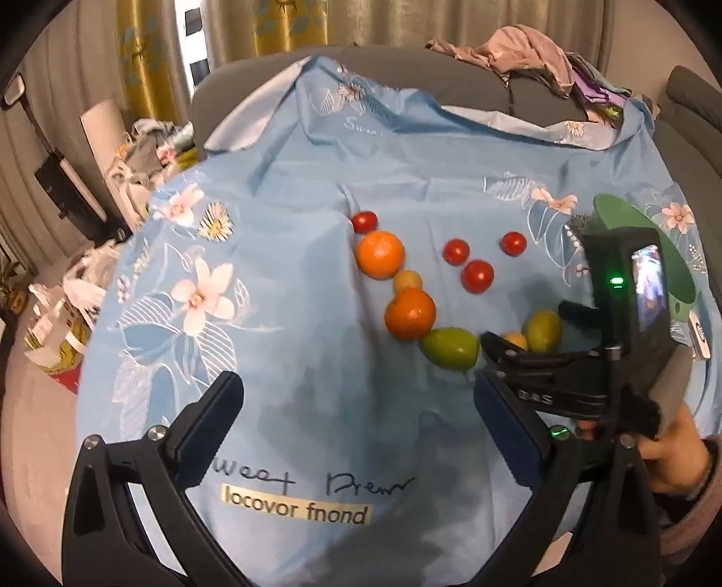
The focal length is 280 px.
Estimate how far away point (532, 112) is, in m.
0.486
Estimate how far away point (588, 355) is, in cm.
11.9
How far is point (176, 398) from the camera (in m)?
0.179
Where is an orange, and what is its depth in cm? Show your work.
Position in the image: (409, 314)
Opposite edges: (391, 334), (429, 296)
Size in the image = √((429 − 391)² + (334 − 296)²) = 54 px
Real size ≈ 4.1 cm
Depth = focal length × real size / size in the image = 280 × 4.1 / 54 = 21.3 cm
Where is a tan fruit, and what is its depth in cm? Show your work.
Position in the image: (409, 281)
Opposite edges: (392, 283), (421, 278)
Size in the image = √((421 − 392)² + (283 − 278)²) = 29 px
Real size ≈ 2.6 cm
Depth = focal length × real size / size in the image = 280 × 2.6 / 29 = 25.1 cm
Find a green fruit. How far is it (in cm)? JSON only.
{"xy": [544, 332], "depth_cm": 18.8}
